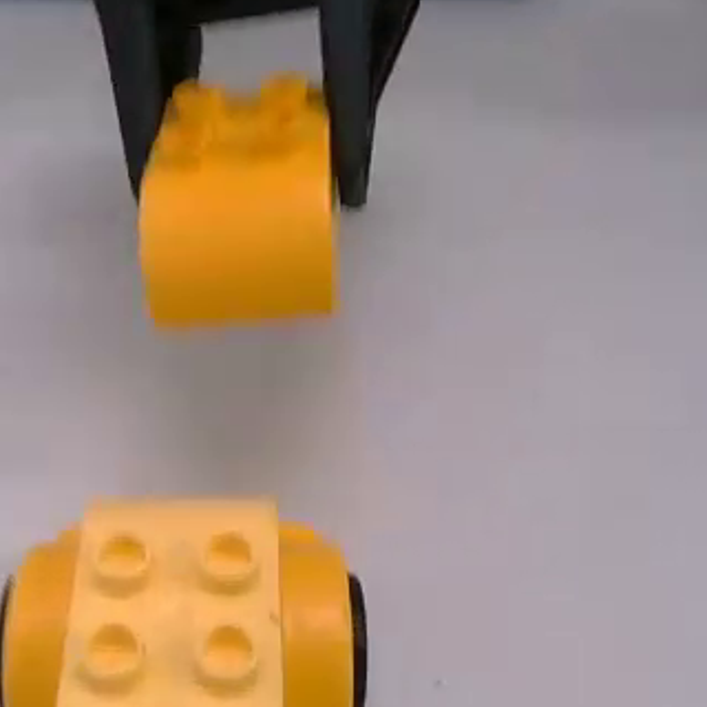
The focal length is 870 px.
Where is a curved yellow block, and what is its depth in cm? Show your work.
Position in the image: (237, 182)
Edges: (140, 201), (332, 201)
Size in the image = 332 − 140 = 192 px
Real size ≈ 3.2 cm
Depth = focal length × real size / size in the image = 870 × 3.2 / 192 = 14.5 cm
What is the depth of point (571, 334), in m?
0.23
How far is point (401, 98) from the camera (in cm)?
31.6
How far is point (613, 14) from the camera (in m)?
0.37
